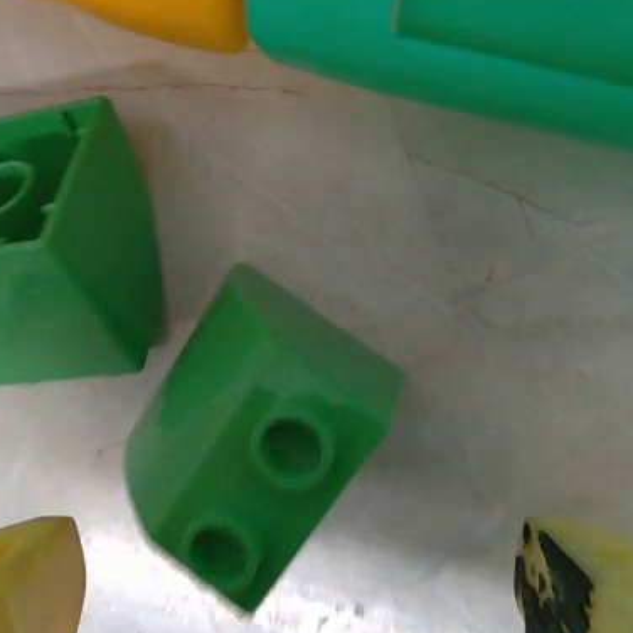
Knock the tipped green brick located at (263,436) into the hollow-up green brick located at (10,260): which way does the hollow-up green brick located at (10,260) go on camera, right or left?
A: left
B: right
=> A: left
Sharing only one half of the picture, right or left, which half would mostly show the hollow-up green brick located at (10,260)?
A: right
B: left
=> B: left
